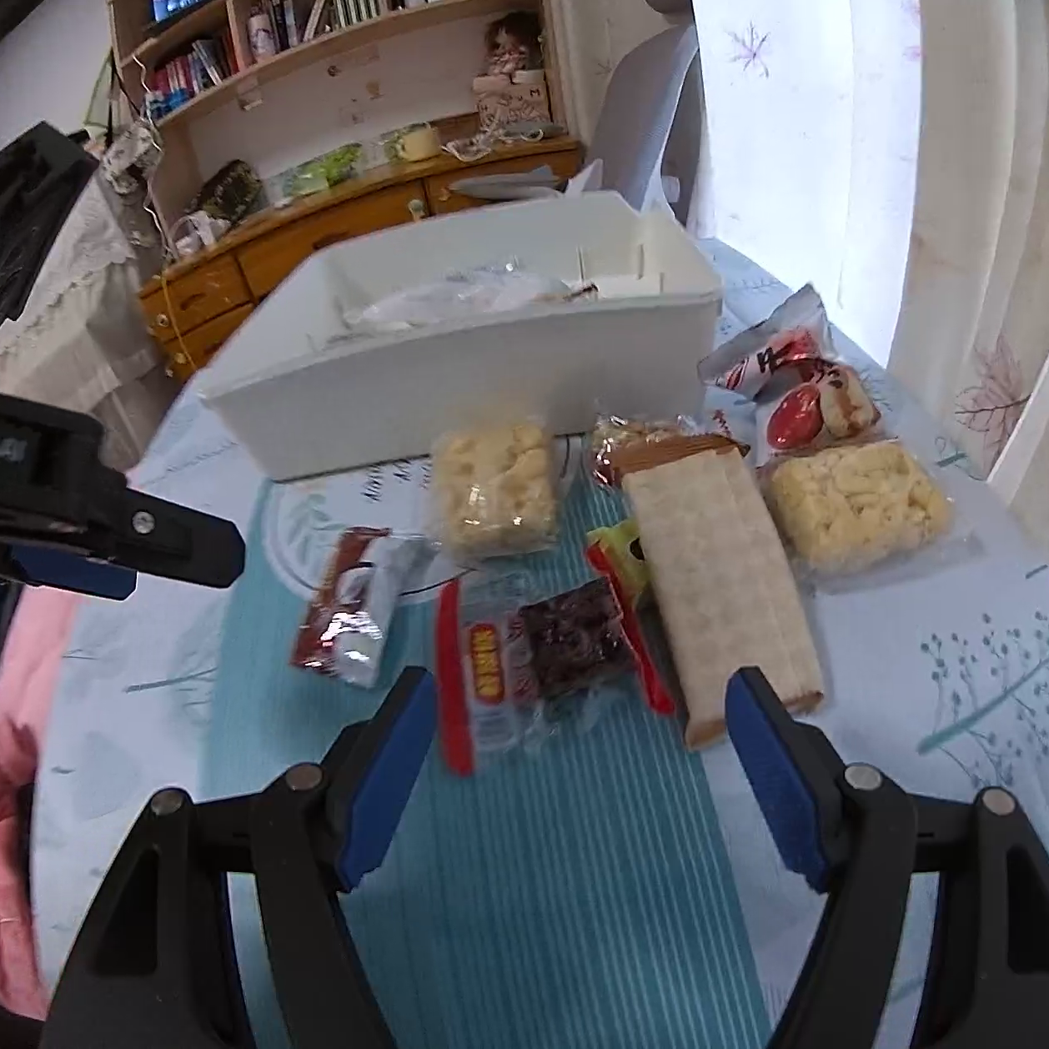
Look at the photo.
In the frame, the long wafer pack relative to the brown-and-white packet near x=351, y=612 is on the right.
As the camera sees it, getting the white bin near x=455, y=391 to the red-and-white packet near x=797, y=383 takes a move of 184 mm right, 4 mm up and 15 mm back.
For the long wafer pack to get to the dark snack, it must be dragged across the image to the left.
Considering only the image's vertical axis, the way the red-and-white packet near x=797, y=383 lies from the dark snack is up.
